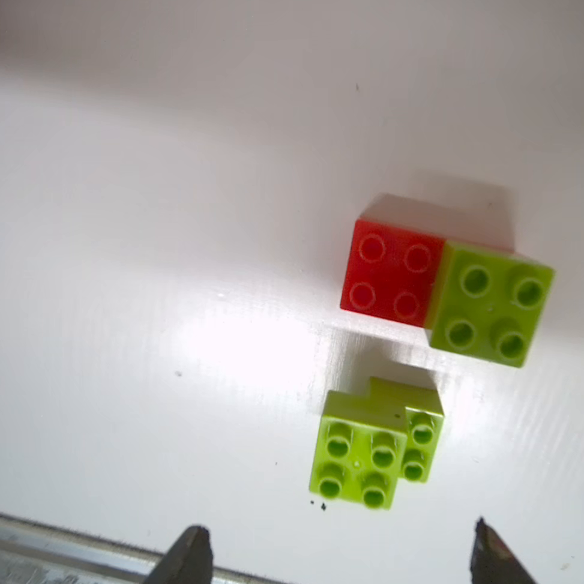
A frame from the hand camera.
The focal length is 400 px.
If a cursor moved straight across the picture from right to left, would it pass the green brick located at x=491, y=307 before the small red brick located at x=389, y=273?
a. no
b. yes
-> b
A tool is carried from the green brick located at x=491, y=307 straight over to the small red brick located at x=389, y=273. Does it head right or left in the picture?
a. left
b. right
-> a
